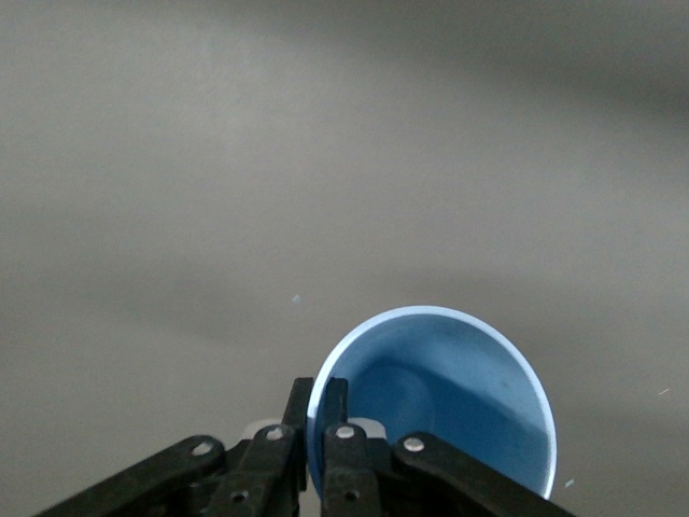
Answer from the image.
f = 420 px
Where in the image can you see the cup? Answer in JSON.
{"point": [453, 399]}
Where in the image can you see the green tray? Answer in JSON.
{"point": null}
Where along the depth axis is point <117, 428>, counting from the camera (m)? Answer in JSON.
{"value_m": 0.526}
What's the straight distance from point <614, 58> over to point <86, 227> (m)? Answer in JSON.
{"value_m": 0.590}
